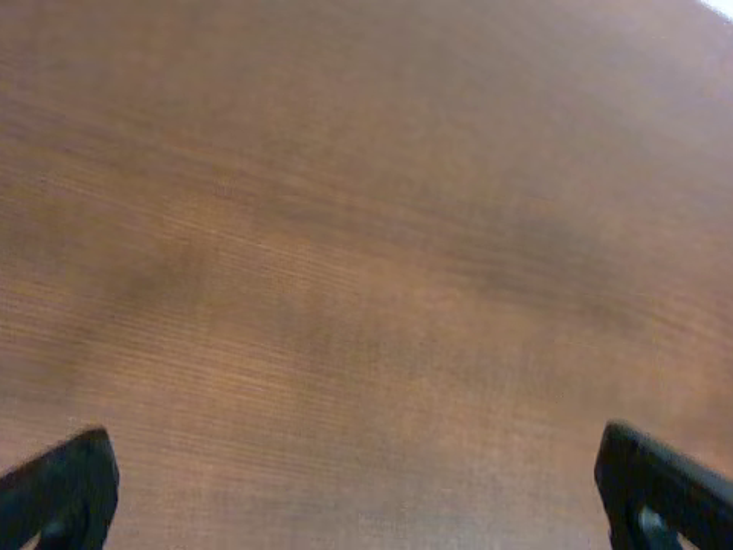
1. What is the direct line distance between the spot at pixel (707, 324) and the spot at pixel (616, 511)?
(1) 86mm (2) 279mm (3) 503mm (4) 155mm
(2) 279mm
2. For this image, determine the depth of the spot at pixel (654, 45).
(1) 272mm (2) 441mm
(2) 441mm
3. Tell me how far it is between the spot at pixel (654, 45) and the spot at pixel (12, 411).
(1) 529mm (2) 241mm (3) 2545mm (4) 1160mm
(1) 529mm
4. From where this photo was taken, how far away is the spot at pixel (707, 324)?
(1) 209mm (2) 140mm (3) 311mm (4) 94mm
(3) 311mm
5. Work out how far the spot at pixel (704, 378) is from the camera's viewpoint.
(1) 289mm (2) 82mm (3) 154mm
(1) 289mm
